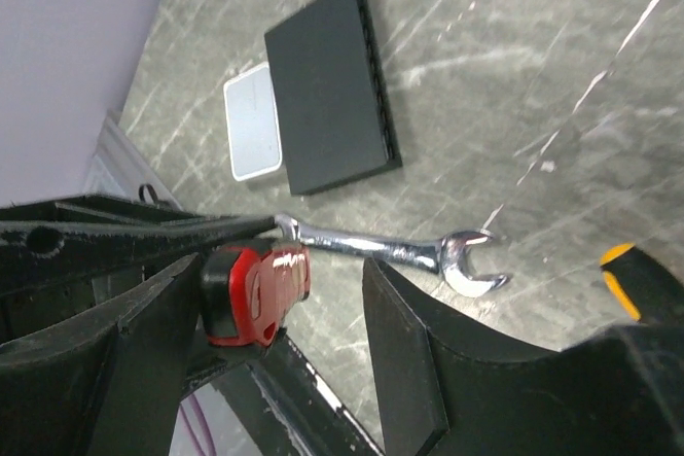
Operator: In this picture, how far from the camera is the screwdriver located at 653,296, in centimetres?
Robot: Approx. 22.9 cm.
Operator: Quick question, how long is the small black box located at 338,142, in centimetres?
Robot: Approx. 15.9 cm.
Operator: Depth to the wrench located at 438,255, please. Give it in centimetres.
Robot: Approx. 33.0 cm.
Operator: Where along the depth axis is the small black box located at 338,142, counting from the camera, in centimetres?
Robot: Approx. 36.5 cm.
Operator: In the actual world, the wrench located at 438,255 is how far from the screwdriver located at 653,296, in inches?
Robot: Approx. 5.1 in.
